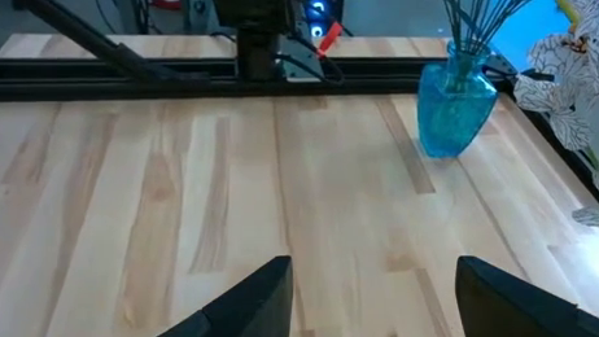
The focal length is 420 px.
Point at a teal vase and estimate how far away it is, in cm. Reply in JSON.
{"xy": [458, 93], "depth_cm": 44.1}
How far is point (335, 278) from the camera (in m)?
0.368
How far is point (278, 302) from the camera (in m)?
0.085
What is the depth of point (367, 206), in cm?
43.3
